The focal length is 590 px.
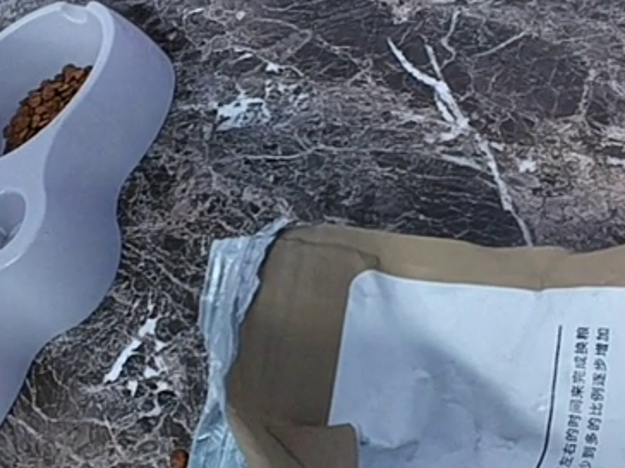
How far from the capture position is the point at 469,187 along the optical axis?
0.876ft

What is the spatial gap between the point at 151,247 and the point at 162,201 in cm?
2.8

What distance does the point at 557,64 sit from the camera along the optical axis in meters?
0.29

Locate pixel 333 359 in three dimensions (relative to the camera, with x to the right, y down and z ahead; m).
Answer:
(0.005, 0.030, 0.140)

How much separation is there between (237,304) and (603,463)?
94 millimetres

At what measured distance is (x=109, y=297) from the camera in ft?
0.94

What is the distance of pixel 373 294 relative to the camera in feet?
0.49

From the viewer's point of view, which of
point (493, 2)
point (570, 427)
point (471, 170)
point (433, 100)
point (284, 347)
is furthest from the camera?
point (493, 2)

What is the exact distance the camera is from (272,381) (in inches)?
5.08

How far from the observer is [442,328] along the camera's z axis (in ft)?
0.46

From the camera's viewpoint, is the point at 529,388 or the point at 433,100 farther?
the point at 433,100

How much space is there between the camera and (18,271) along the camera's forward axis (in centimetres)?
25.1

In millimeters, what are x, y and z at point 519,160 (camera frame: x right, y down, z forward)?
(98, -37, 268)

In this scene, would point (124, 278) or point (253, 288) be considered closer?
point (253, 288)

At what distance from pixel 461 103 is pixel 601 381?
0.662 feet

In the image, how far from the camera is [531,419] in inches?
4.81

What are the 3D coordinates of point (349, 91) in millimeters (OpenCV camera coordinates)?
(19, -77, 312)

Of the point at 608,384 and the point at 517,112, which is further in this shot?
the point at 517,112

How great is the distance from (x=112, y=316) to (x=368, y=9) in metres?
0.23

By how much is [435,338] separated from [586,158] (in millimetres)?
168

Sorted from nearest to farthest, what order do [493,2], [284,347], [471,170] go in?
[284,347], [471,170], [493,2]

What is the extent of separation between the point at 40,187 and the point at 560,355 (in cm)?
24.0

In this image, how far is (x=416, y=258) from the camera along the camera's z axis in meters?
0.16
